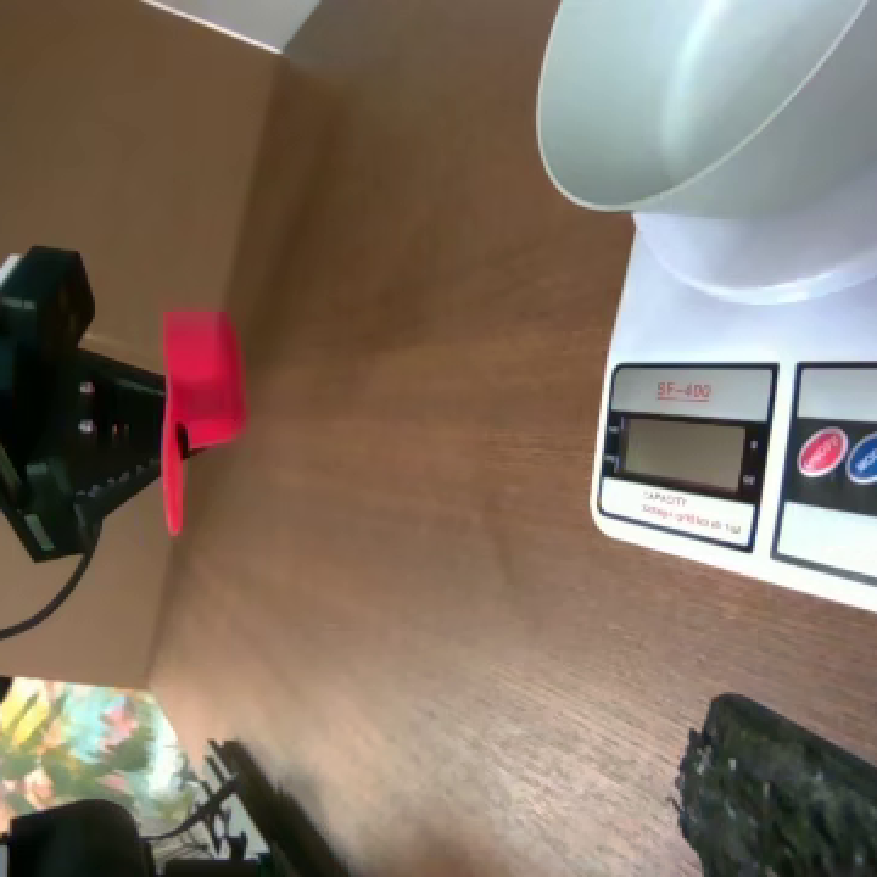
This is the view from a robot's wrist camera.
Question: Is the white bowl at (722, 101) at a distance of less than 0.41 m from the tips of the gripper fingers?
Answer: Yes

